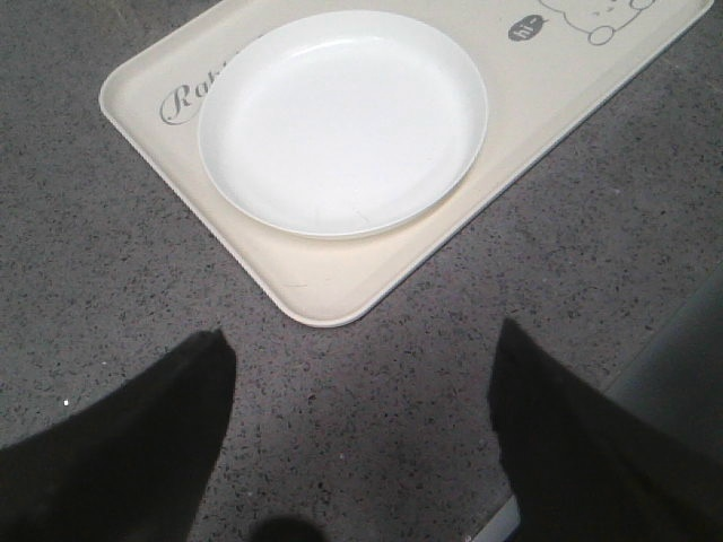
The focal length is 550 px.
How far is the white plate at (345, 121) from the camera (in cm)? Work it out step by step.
Physical size: about 18.2 cm
Opposite edges: (200, 124), (486, 124)
Apparent size = 486 - 200 = 286 px
Distance = focal length * physical size / apparent size = 550 * 18.2 / 286 = 35.0 cm
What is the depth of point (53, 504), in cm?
6.2
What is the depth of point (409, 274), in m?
0.314
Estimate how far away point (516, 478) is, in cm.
10.1
